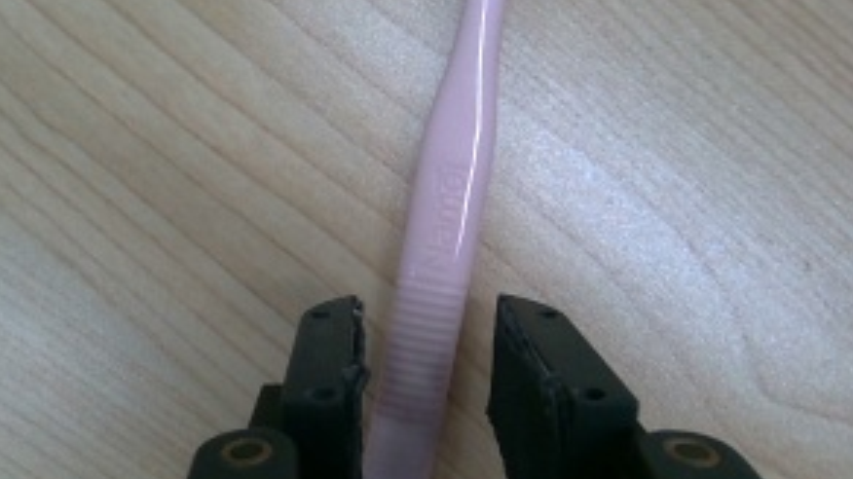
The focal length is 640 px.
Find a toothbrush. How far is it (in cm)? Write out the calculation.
Location: (457, 147)
Edge pixels: (394, 307), (460, 319)
Size in pixels = √((460 - 394)² + (319 - 307)²) = 67 px
Actual size ≈ 1.2 cm
Distance = focal length · actual size / size in pixels = 640 · 1.2 / 67 = 11.5 cm
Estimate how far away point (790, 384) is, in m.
0.117
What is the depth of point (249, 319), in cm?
12.6
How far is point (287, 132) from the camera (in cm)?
12.2
